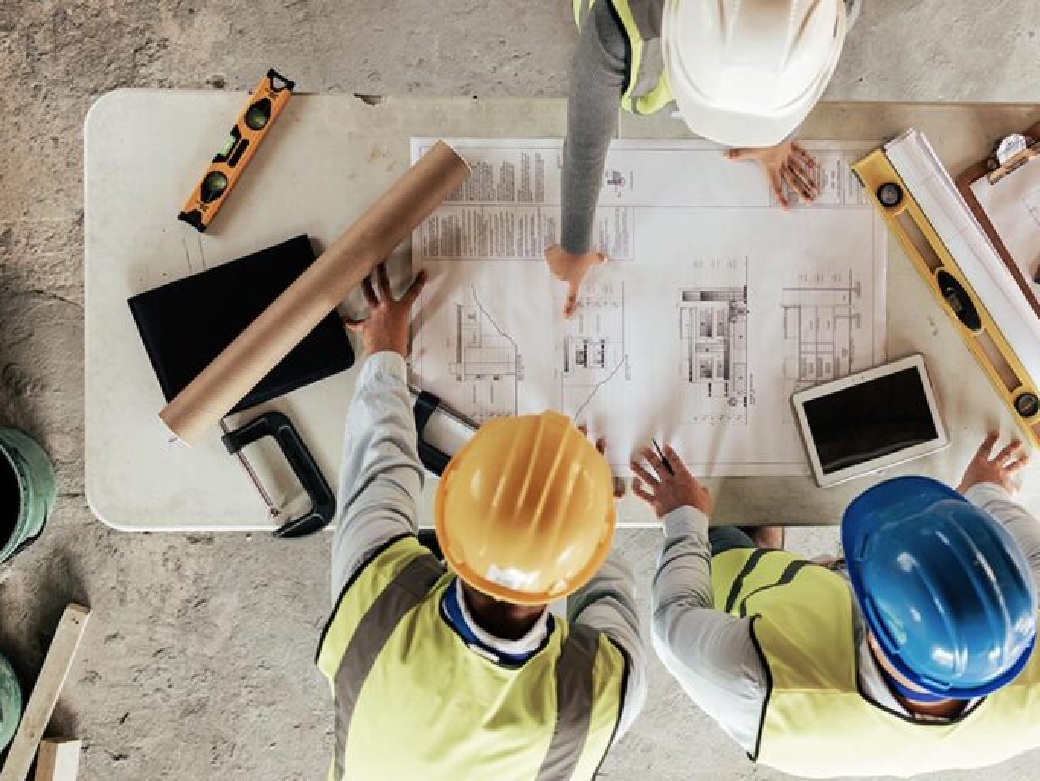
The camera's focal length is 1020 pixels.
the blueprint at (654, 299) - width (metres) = 0.77
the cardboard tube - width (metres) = 0.07
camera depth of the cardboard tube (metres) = 1.63
